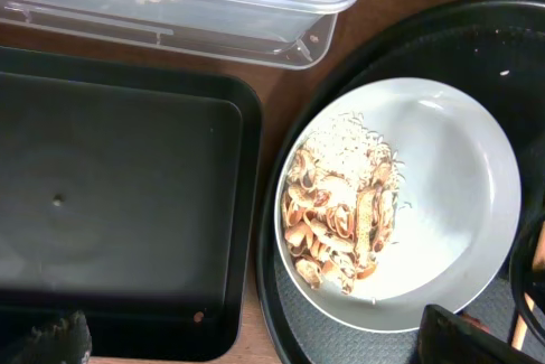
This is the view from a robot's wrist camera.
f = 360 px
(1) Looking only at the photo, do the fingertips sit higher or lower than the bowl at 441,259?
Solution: lower
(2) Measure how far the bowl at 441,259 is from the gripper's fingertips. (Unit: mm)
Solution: 244
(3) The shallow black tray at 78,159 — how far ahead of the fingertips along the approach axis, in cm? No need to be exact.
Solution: 17
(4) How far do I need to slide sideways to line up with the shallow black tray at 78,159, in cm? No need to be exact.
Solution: 12 left
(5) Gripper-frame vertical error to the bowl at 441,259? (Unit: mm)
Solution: 99 down
